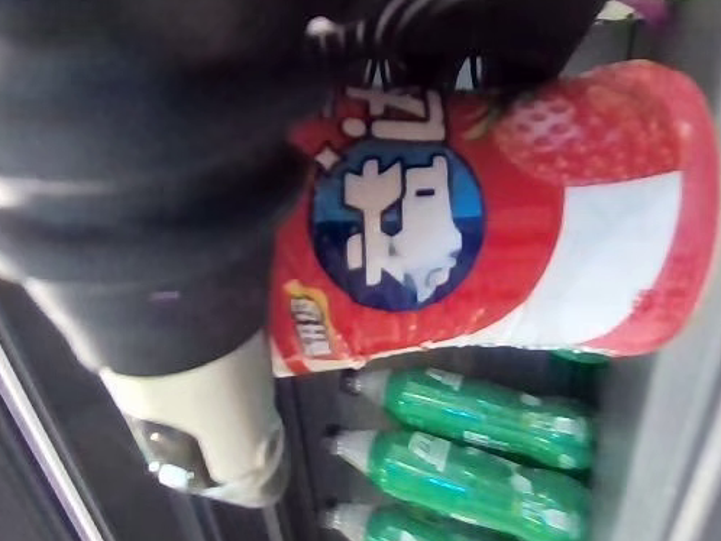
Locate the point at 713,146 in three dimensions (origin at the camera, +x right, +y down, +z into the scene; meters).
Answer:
(0.059, -0.021, 0.076)

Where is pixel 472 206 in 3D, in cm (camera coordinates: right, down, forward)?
(1.9, -1.1, 7.7)

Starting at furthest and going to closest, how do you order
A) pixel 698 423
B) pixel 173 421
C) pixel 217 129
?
pixel 698 423 > pixel 173 421 > pixel 217 129

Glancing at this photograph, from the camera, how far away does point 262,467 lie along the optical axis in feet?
0.26

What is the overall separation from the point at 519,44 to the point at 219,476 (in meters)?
0.09

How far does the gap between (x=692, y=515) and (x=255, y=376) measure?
0.735 ft

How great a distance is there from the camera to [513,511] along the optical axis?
1.200 ft

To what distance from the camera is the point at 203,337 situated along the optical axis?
6.3cm

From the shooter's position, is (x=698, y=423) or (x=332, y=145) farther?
(x=698, y=423)

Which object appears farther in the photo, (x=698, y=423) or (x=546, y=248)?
(x=698, y=423)

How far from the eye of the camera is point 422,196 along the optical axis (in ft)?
0.25

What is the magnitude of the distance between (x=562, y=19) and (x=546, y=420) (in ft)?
1.25

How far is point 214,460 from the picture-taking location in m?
0.08

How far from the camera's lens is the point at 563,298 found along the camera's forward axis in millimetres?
79

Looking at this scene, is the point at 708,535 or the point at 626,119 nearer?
the point at 626,119

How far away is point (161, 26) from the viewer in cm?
3.9

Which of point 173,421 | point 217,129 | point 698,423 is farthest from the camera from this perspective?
point 698,423

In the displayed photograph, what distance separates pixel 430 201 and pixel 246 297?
3.6 cm

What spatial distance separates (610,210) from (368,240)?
0.04 m

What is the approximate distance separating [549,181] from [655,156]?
0.057 ft

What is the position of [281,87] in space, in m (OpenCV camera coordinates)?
(-0.009, -0.022, 0.051)

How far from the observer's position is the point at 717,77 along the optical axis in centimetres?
19.5

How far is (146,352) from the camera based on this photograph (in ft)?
0.20
